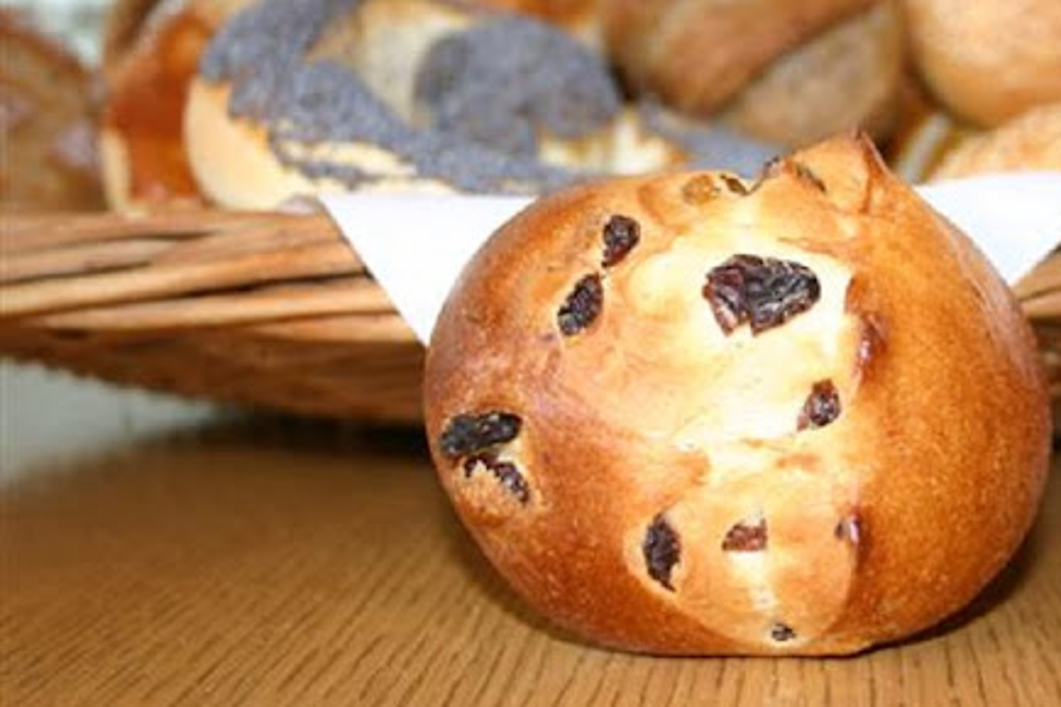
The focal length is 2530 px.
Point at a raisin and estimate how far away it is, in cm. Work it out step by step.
Position in the image: (759, 292)
Edge pixels: (705, 297), (817, 287)
Span in the image = √((817 - 705)² + (297 - 287)²) = 112 px
True span ≈ 1.6 cm
Depth = focal length × true span / span in the image = 2530 × 1.6 / 112 = 36.1 cm
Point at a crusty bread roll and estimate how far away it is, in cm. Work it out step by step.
Position in the image: (739, 412)
Edge pixels: (426, 392), (1047, 426)
Span in the image = √((1047 - 426)² + (426 - 392)²) = 622 px
True span ≈ 9.1 cm
Depth = focal length × true span / span in the image = 2530 × 9.1 / 622 = 37.0 cm
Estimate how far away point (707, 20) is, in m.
0.584
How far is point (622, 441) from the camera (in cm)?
36.7
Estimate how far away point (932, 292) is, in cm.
37.5
